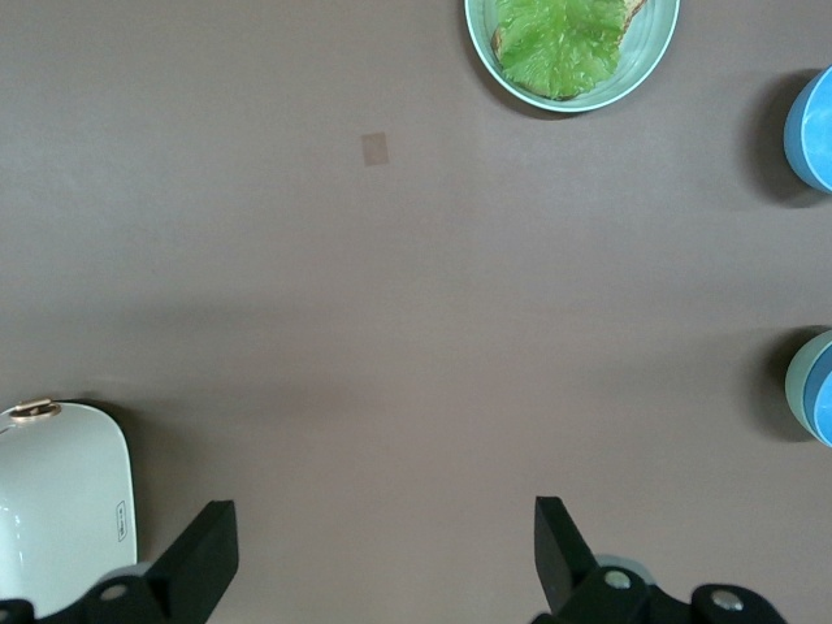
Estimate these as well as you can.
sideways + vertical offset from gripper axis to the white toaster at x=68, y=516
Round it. The move is 29 centimeters left and 13 centimeters down.
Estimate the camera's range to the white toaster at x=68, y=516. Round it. Roughly 43 centimeters from the viewpoint.
